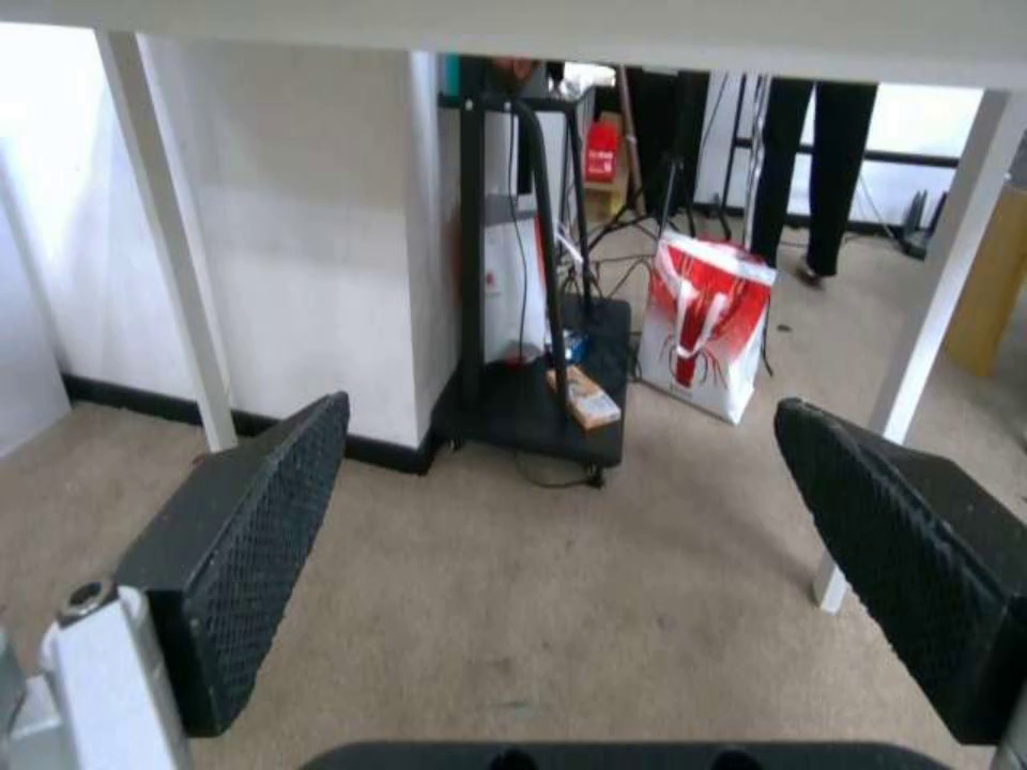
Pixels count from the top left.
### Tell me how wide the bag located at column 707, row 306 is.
My estimate is 28.4 cm.

